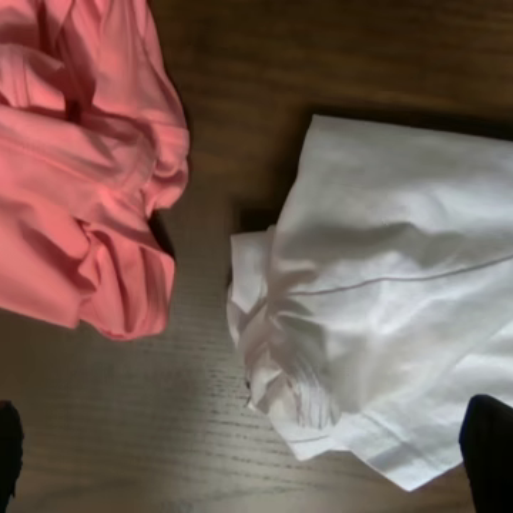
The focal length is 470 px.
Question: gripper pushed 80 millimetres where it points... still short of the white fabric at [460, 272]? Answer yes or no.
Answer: yes

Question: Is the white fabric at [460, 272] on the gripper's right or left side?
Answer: right

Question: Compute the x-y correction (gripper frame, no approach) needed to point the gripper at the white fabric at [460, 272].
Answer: 106 millimetres to the right, 27 millimetres down

